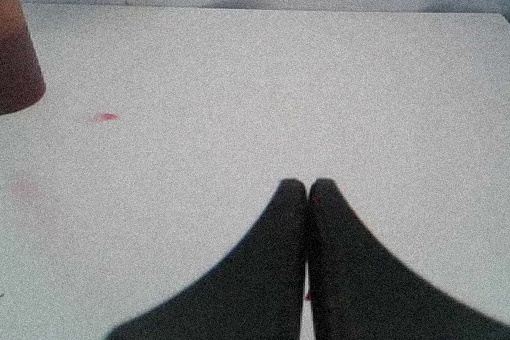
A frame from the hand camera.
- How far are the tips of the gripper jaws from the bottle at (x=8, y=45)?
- approximately 405 mm
